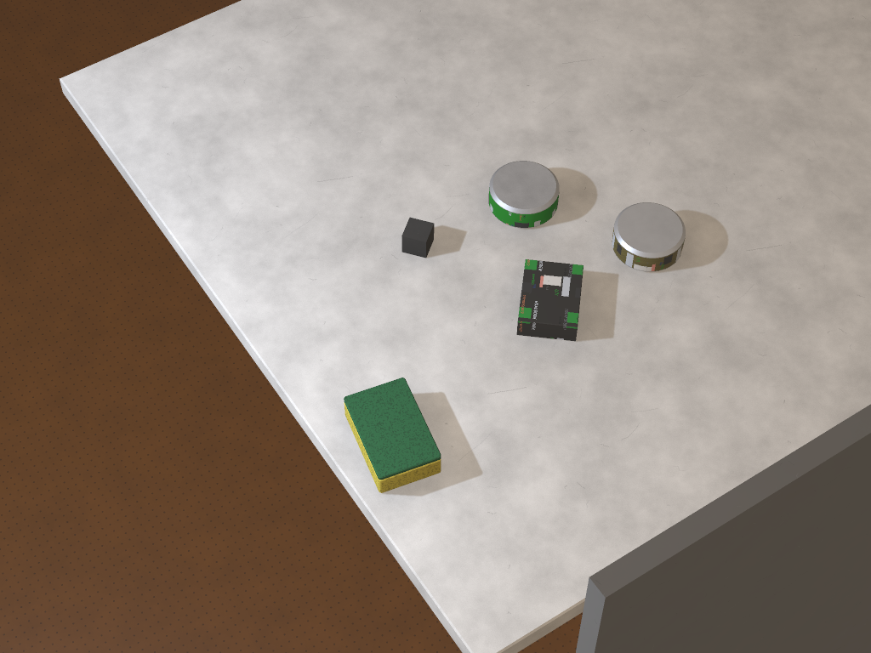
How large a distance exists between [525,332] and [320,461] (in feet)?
3.038

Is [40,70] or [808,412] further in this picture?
[40,70]

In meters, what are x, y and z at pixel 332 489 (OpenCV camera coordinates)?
(-0.172, 0.271, 2.638)

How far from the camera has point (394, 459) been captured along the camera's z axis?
1691 mm

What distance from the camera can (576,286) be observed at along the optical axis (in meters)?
1.834

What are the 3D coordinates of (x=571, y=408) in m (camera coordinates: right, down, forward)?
(0.152, 0.092, 1.770)

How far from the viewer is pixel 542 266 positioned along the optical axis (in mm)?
1851

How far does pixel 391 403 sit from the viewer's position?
1732 millimetres

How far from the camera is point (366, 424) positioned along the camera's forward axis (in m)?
1.716

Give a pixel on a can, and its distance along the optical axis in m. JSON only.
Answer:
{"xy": [648, 236], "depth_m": 1.870}

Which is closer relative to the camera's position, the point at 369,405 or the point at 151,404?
the point at 369,405

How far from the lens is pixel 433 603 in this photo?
163.9 cm

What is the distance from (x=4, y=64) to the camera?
3.214 metres

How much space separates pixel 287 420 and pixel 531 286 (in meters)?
0.978

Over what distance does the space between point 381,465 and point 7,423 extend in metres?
1.229

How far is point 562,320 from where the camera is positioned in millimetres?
1806

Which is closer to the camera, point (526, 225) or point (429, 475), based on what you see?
point (429, 475)

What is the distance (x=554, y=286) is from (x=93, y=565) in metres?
1.087
